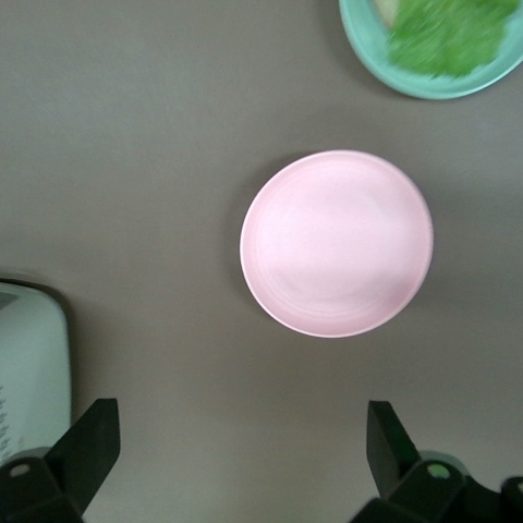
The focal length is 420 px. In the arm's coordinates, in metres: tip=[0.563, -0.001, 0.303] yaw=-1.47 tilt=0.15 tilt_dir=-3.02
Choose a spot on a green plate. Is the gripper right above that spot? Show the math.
Green plate: pixel (410, 82)
Spot straight below the gripper: (258, 259)
Gap right in the picture ~ 0.151 m
Gap up in the picture ~ 0.174 m
Picture right, in the arm's axes = (cos(yaw), sin(yaw)) = (cos(-1.47), sin(-1.47)) = (0.101, -0.995)
Picture up, in the arm's axes = (-sin(yaw), cos(yaw)) = (0.995, 0.101)
Move = gap right * picture right + gap up * picture up = 0.151 * (0.101, -0.995) + 0.174 * (0.995, 0.101) = (0.188, -0.133) m
Goal = tip + move = (0.563, -0.001) + (0.188, -0.133) = (0.751, -0.134) m
Length of the move = sqrt(0.188**2 + (-0.133)**2) = 0.230 m
Lined up (within 0.02 m)? 0.230 >= 0.02, so no
